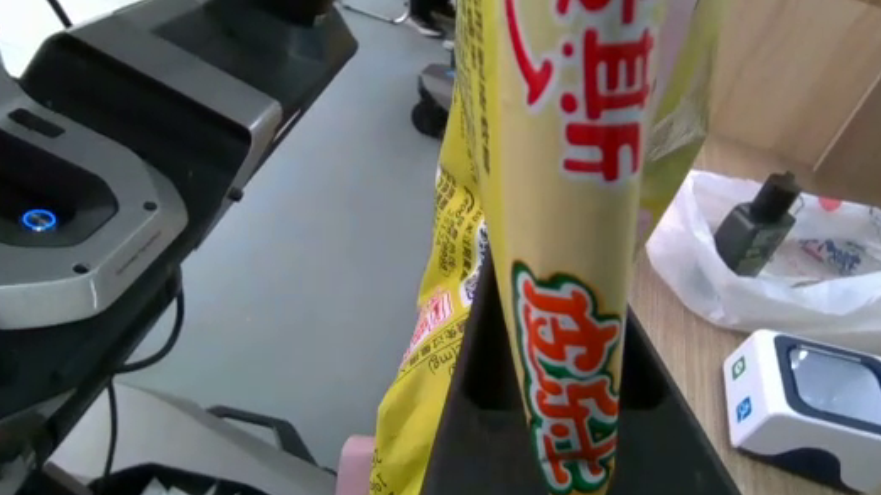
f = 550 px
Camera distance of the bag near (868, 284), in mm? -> 522 millimetres.
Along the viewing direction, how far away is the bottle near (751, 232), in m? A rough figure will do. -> The camera is 0.51 metres from the bottle near (751, 232).
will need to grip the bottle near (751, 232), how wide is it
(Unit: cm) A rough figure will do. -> About 5 centimetres across.
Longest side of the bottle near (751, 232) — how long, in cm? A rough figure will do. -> It's 10 centimetres long.
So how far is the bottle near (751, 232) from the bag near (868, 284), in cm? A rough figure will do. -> Roughly 13 centimetres in a straight line.
